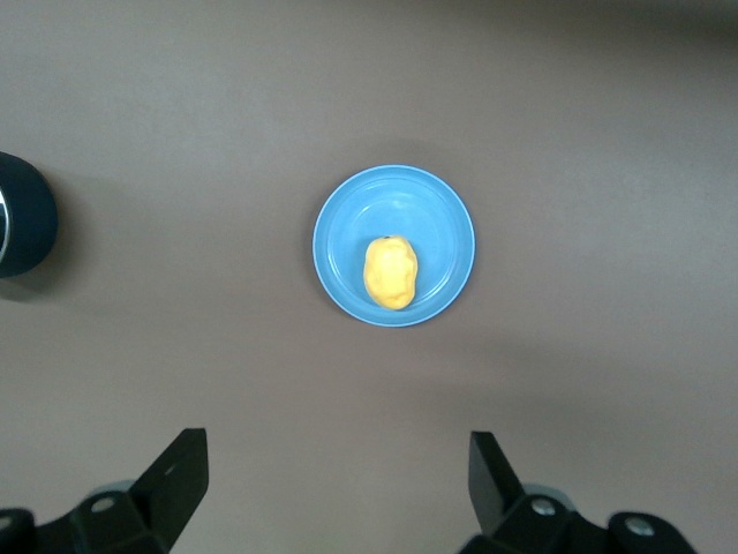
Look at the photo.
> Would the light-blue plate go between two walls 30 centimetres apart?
yes
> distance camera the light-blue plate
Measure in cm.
55.8
